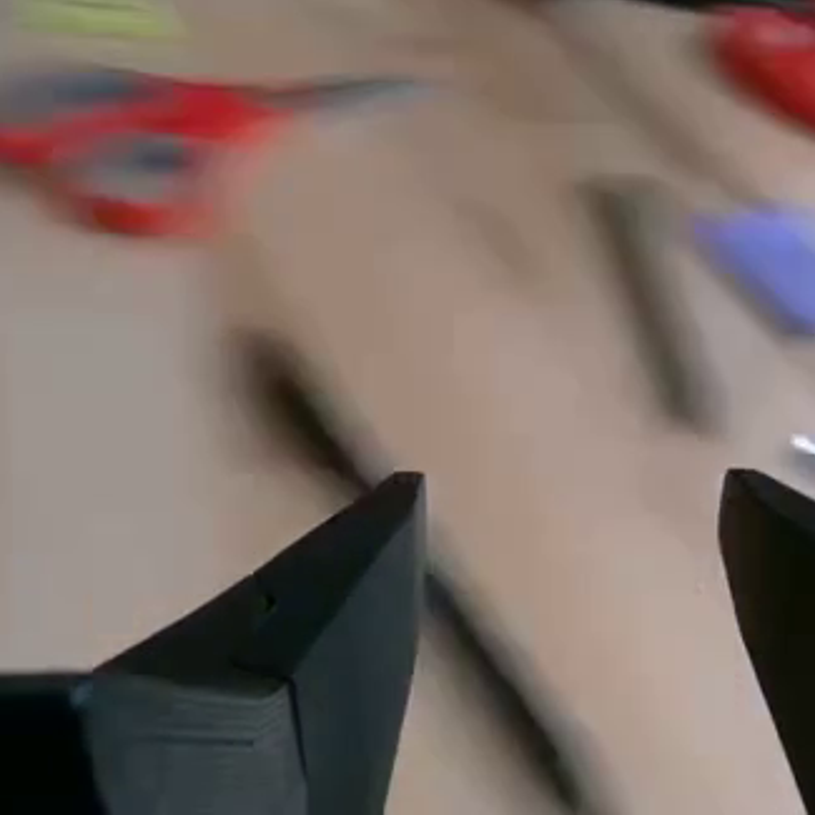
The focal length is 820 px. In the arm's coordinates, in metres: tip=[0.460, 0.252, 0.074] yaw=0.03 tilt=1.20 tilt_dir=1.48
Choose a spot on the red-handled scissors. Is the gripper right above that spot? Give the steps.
Red-handled scissors: pixel (119, 139)
Going straight down, the gripper lands at: (446, 744)
Error right in the picture: about -0.116 m
Error up in the picture: about 0.160 m
Picture right, in the arm's axes = (cos(yaw), sin(yaw)) = (cos(0.03), sin(0.03)) = (1.000, 0.030)
Picture up, in the arm's axes = (-sin(yaw), cos(yaw)) = (-0.030, 1.000)
Move = error right * picture right + error up * picture up = -0.116 * (1.000, 0.030) + 0.160 * (-0.030, 1.000) = (-0.121, 0.157) m
New position = tip + move = (0.460, 0.252) + (-0.121, 0.157) = (0.339, 0.409) m
Length of the move = sqrt((-0.121)^2 + 0.157^2) = 0.198 m
Lined up (within 0.02 m)? 0.198 >= 0.02, so no
